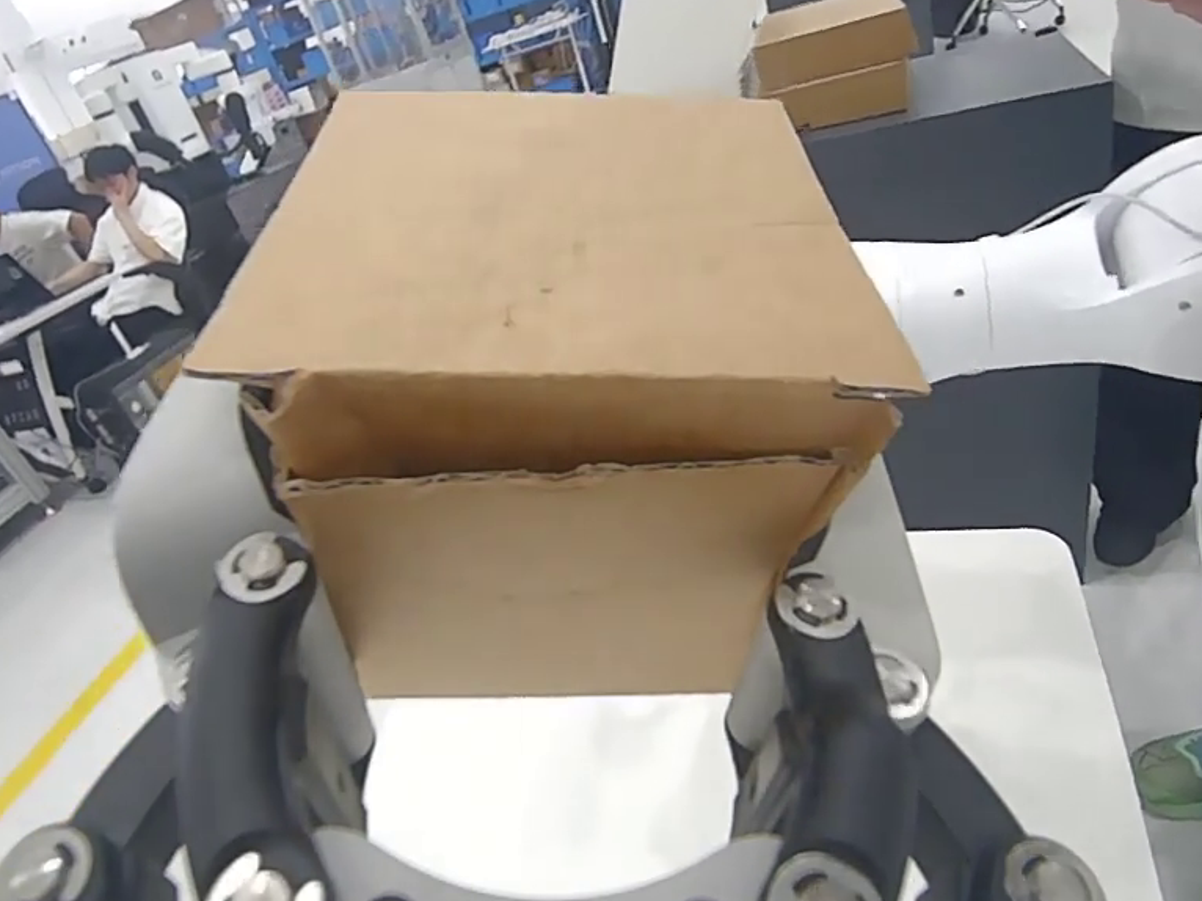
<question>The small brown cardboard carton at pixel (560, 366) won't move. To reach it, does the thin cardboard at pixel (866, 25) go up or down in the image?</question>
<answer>Down.</answer>
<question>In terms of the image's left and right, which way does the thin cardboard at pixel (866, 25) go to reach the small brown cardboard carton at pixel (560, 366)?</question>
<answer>Left.</answer>
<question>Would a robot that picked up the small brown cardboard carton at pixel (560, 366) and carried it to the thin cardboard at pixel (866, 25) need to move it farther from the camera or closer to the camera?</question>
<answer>Farther.</answer>
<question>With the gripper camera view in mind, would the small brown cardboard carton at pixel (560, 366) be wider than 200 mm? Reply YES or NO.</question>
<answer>NO.</answer>
